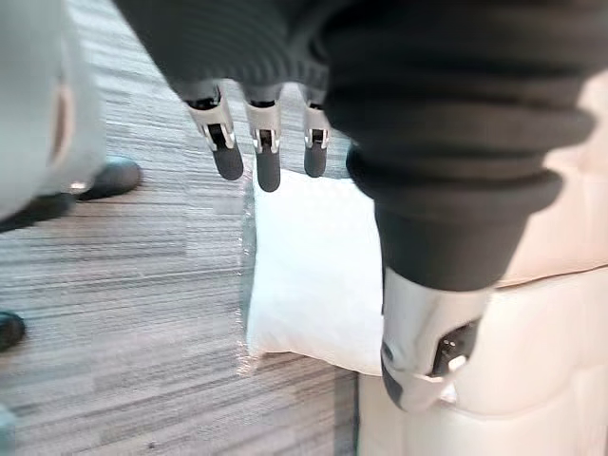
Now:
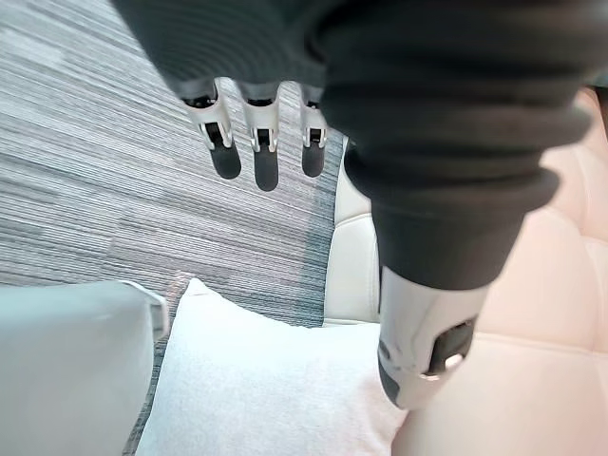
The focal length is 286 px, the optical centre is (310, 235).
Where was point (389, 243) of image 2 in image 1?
on the gripper
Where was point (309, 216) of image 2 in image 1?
hidden
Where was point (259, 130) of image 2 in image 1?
on the gripper
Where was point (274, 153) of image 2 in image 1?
on the gripper
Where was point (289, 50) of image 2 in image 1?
on the gripper
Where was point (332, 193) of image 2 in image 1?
hidden
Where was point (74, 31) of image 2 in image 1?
out of view
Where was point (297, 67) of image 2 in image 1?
on the gripper
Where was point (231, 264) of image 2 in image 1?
hidden
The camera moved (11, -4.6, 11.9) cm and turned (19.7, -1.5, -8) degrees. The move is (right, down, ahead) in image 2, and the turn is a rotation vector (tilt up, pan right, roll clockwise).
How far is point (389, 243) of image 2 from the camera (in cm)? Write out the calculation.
Same point in image 1: it moves with the camera, so can't triangulate
Depth ~ 6.5 cm
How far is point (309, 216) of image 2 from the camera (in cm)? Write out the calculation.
Same point in image 1: hidden, so can't triangulate
Depth ~ 66.7 cm
